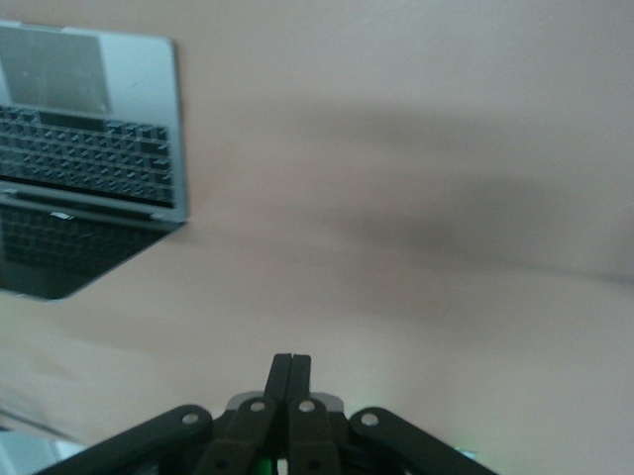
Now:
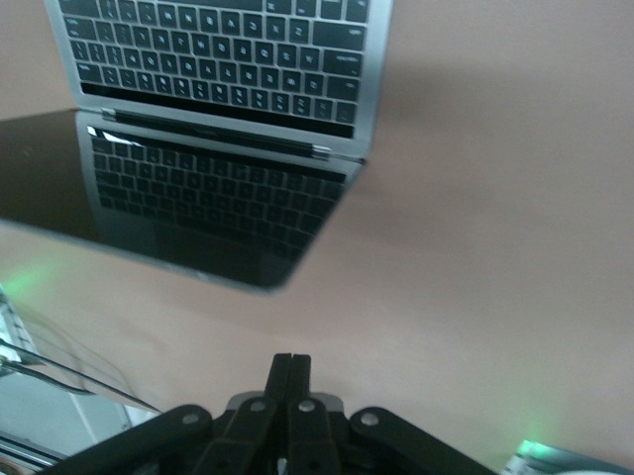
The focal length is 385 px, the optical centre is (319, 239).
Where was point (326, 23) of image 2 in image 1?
[145, 141]
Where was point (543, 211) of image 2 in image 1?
[301, 251]
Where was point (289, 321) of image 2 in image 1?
[162, 342]
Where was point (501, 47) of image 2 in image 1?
[247, 155]
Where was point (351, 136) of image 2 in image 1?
[173, 207]
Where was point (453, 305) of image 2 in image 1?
[268, 320]
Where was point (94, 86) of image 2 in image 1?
[2, 176]
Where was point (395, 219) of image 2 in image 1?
[215, 261]
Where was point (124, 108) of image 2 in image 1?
[23, 190]
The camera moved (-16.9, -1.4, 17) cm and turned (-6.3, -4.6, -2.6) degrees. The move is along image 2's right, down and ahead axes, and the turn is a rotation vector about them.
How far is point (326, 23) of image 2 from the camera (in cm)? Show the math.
Same point in image 1: (145, 141)
Lens distortion: small
With the camera's turn undone = (145, 141) rotated by (6.3, 4.6, 2.6) degrees = (181, 91)
Shift in x = 181 − 326 = -145 px
Pixels from centre = 181 − 319 = -138 px
Depth = (focal length × move right − pixels from centre × move ahead) / shift = (385 × (-16.9) − (-138) × 17) / (-145) = (-6506.5 − (-2346)) / (-145) = -4160.5 / (-145) = 28.7 cm
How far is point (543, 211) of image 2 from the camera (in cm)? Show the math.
Same point in image 1: (301, 251)
Lens distortion: small
With the camera's turn undone = (301, 251) rotated by (6.3, 4.6, 2.6) degrees = (332, 208)
Shift in x = 332 − 543 = -211 px
Pixels from centre = 332 − 319 = 13 px
Depth = (focal length × move right − pixels from centre × move ahead) / shift = (385 × (-16.9) − 13 × 17) / (-211) = (-6506.5 − 221) / (-211) = -6727.5 / (-211) = 31.9 cm
